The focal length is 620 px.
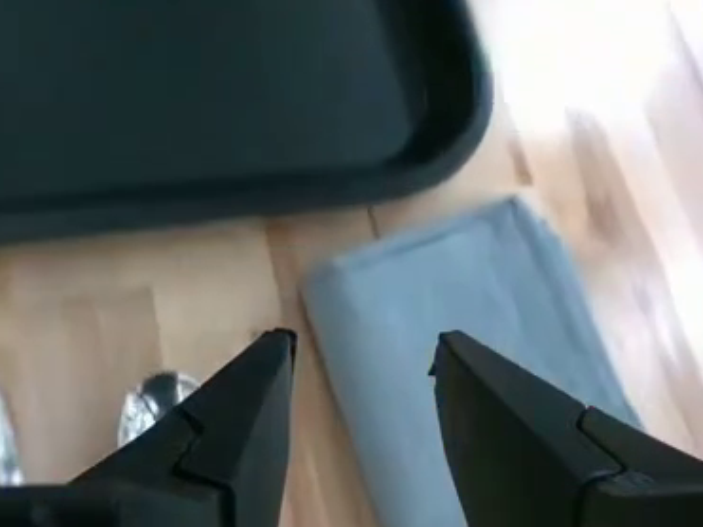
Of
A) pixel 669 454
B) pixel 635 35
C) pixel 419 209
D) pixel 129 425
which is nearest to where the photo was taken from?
pixel 669 454

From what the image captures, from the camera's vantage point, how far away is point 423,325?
0.23 meters

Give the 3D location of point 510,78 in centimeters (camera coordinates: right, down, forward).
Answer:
(7.7, -9.1, 30.6)

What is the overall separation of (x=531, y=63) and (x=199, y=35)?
0.17 meters

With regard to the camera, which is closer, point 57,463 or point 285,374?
point 285,374

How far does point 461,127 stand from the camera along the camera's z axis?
25.3 centimetres

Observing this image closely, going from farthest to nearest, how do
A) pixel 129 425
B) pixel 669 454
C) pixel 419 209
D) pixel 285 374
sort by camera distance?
pixel 419 209 → pixel 129 425 → pixel 285 374 → pixel 669 454

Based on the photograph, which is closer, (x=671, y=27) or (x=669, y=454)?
(x=669, y=454)

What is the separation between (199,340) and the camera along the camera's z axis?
20.9 centimetres

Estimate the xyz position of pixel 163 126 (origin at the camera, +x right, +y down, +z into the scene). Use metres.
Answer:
(-0.071, -0.052, 0.229)

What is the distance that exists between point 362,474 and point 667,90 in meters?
0.27

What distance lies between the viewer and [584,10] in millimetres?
344

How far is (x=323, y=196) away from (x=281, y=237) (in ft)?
0.09

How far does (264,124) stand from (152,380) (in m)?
0.11

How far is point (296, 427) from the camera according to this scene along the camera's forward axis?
21.2cm

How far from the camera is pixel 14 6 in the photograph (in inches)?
8.72

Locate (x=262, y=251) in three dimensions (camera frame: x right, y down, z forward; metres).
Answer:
(-0.034, -0.005, 0.228)

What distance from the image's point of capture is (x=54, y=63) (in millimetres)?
220

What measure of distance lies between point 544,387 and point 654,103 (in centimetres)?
31.0

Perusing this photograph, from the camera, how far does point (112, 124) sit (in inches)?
8.71

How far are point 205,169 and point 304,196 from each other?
0.04m

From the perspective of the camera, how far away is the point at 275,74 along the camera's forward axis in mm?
255

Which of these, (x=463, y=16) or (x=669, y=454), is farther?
(x=463, y=16)
